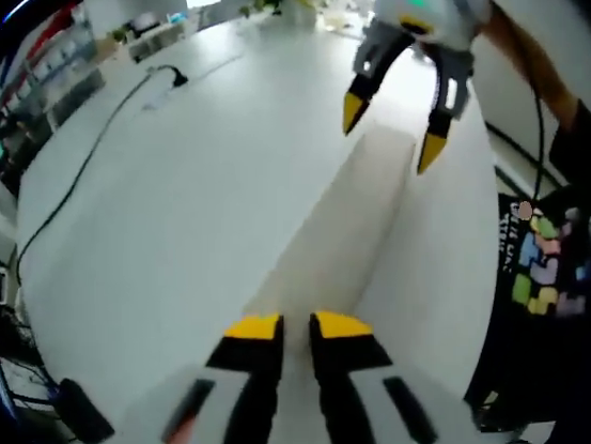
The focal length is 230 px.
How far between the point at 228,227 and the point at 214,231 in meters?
0.014

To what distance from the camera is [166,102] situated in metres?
0.331

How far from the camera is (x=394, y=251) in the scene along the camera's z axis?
0.582 ft

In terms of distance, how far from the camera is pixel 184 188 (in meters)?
0.219

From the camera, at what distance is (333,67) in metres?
0.369

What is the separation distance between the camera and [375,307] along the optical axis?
0.155 m

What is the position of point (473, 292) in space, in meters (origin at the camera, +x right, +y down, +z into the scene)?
(0.165, 0.068, 0.151)

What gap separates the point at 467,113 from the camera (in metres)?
0.303

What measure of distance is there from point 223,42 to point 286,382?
85.2cm

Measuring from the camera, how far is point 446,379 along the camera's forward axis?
117 millimetres

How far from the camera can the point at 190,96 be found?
1.080 ft

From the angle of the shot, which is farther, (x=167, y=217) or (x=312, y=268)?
(x=167, y=217)

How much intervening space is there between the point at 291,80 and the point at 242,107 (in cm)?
11.3

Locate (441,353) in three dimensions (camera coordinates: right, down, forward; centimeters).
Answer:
(11.8, 10.8, 12.9)

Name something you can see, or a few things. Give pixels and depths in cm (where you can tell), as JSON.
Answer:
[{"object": "counter", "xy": [165, 208], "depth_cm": 20.7}, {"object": "shelves", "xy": [47, 74]}, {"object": "long pale cutlery case", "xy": [352, 218], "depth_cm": 14.6}]

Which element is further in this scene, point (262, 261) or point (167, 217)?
point (167, 217)

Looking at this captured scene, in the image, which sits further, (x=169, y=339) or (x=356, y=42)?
(x=356, y=42)

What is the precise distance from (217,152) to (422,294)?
0.258 metres
